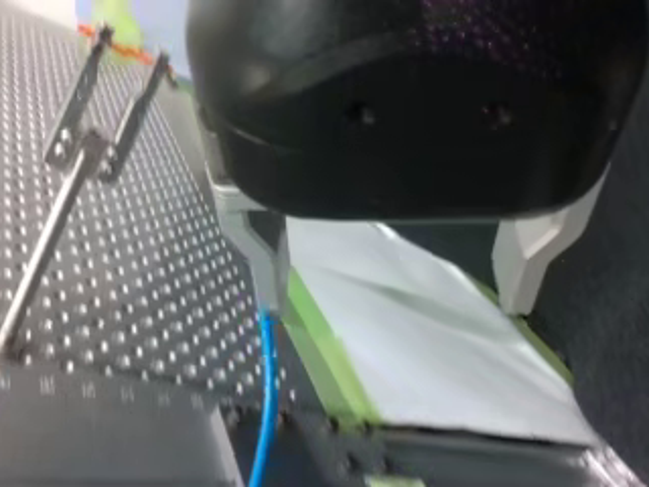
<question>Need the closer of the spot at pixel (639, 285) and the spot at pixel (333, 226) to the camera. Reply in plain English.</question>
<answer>The spot at pixel (639, 285), by the look of it.</answer>
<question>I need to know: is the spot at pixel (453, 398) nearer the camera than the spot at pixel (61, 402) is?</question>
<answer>No.</answer>
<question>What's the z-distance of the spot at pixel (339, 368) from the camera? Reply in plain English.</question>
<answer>Looks like 463 millimetres.</answer>
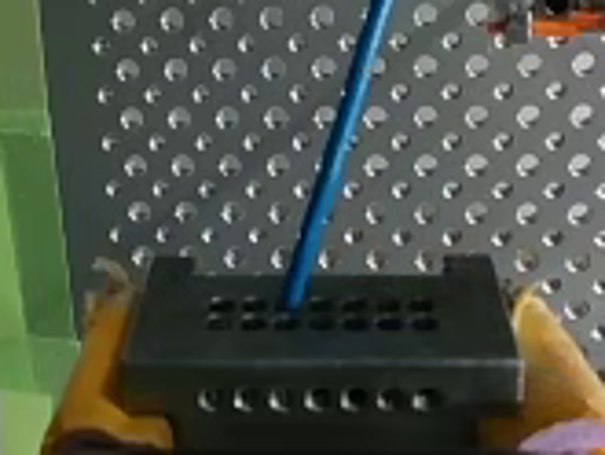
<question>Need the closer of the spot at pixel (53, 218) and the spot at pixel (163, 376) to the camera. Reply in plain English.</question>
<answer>The spot at pixel (163, 376), by the look of it.</answer>
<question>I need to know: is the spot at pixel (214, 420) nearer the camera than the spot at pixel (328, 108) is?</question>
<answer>Yes.</answer>
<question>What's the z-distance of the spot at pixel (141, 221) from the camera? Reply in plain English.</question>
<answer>Looks like 464 millimetres.</answer>
